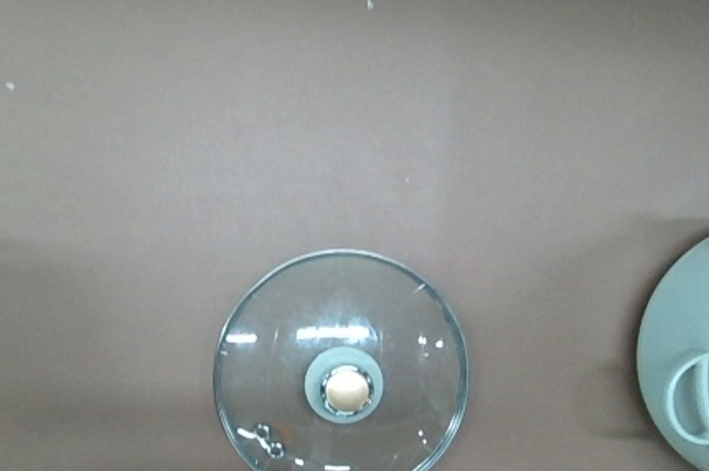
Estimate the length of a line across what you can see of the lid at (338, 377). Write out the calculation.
True size ≈ 23.8 cm
Opposite edges: (215, 377), (467, 377)
Size in the image = 467 − 215 = 252 px
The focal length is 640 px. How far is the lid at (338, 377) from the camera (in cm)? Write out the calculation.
Depth = focal length × true size ÷ size in the image = 640 × 23.8 ÷ 252 = 60.4 cm
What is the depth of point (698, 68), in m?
0.597
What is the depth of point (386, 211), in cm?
59.7
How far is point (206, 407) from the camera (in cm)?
60.2
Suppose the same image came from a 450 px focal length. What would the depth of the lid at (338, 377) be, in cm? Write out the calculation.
Depth = focal length × true size ÷ size in the image = 450 × 23.8 ÷ 252 = 42.5 cm
